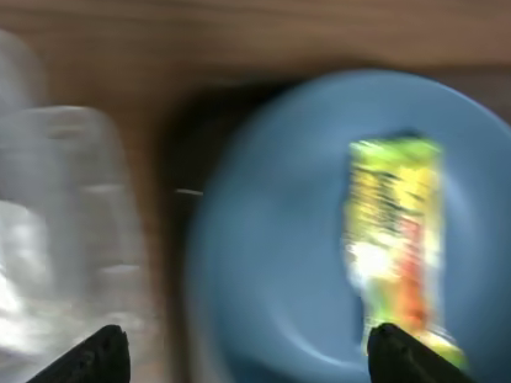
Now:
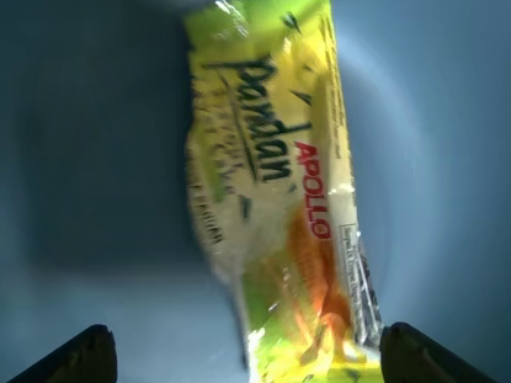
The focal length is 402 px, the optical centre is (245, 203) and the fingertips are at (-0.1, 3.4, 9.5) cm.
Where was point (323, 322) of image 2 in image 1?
[407, 320]
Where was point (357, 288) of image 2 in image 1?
[432, 304]
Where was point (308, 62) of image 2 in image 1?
[426, 182]
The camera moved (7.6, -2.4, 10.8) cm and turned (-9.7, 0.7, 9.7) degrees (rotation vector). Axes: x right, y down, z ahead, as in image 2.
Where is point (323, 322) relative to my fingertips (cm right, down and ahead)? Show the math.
Same point in image 1: (407, 320)
Lens distortion: small
With the camera's turn undone = (407, 320) rotated by (9.7, -0.7, -9.7) degrees = (408, 222)
Disparity in y = 222 - 322 = -100 px
Pixels from centre = 222 - 203 = 19 px
Depth = (focal length × move down - pixels from centre × move ahead) / disparity = (402 × (-2.4) - 19 × 10.8) / (-100) = (-964.8 - 205.2) / (-100) = -1170 / (-100) = 11.7 cm
Right of the camera = (x - centre x) × depth / focal length = (323 - 245) × 11.7 / 402 = 2.3 cm
Down from the camera = (y - centre y) × depth / focal length = (322 - 203) × 11.7 / 402 = 3.5 cm
From the fingertips = (right, down, depth) - fingertips = (2.3, 3.5, 11.7) - (-0.1, 3.4, 9.5) = (2.4, 0.1, 2.2) cm
Between the fingers? no
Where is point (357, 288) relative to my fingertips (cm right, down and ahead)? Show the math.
Same point in image 1: (432, 304)
Lens distortion: small
With the camera's turn undone = (432, 304) rotated by (9.7, -0.7, -9.7) degrees = (431, 203)
Disparity in y = 203 - 288 = -85 px
Pixels from centre = 203 - 203 = 0 px
Depth = (focal length × move down - pixels from centre × move ahead) / disparity = (402 × (-2.4) - 0 × 10.8) / (-85) = (-964.8 - 0) / (-85) = -964.8 / (-85) = 11.4 cm
Right of the camera = (x - centre x) × depth / focal length = (357 - 245) × 11.4 / 402 = 3.2 cm
Down from the camera = (y - centre y) × depth / focal length = (288 - 203) × 11.4 / 402 = 2.4 cm
From the fingertips = (right, down, depth) - fingertips = (3.2, 2.4, 11.4) - (-0.1, 3.4, 9.5) = (3.3, -1.0, 1.9) cm
Between the fingers? no
